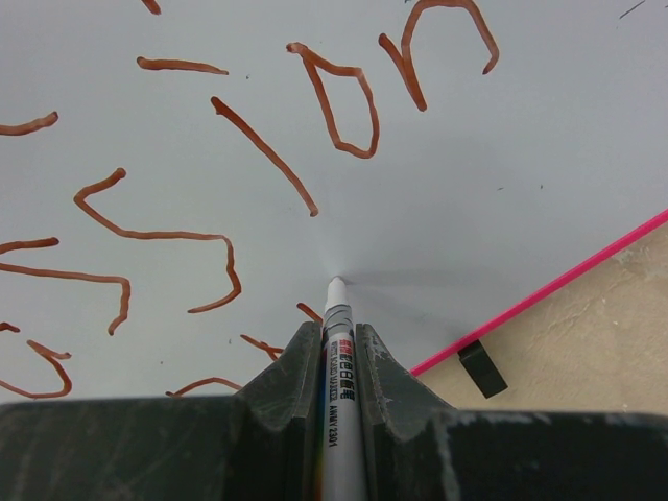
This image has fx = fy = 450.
From the lens, the marker at pixel <338, 309> is about 15 cm away.
Seen from the camera, the spot at pixel <363, 36> lies at a depth of 14 cm.
Along the camera's viewing axis, the spot at pixel <610, 197> is 19 cm out.
Of the two, the spot at pixel <148, 81> and the spot at pixel <74, 388>, the one nearest the camera is the spot at pixel <148, 81>.
The camera is separated from the spot at pixel <304, 421> by 7 cm.
In the real scene, the spot at pixel <319, 264> and the spot at pixel <255, 183> are separated by 5 cm, point to point.
Seen from the camera, the spot at pixel <255, 183> lies at a depth of 17 cm.
Straight-line distance, the marker at pixel <338, 309> to the spot at pixel <148, 81>: 9 cm.
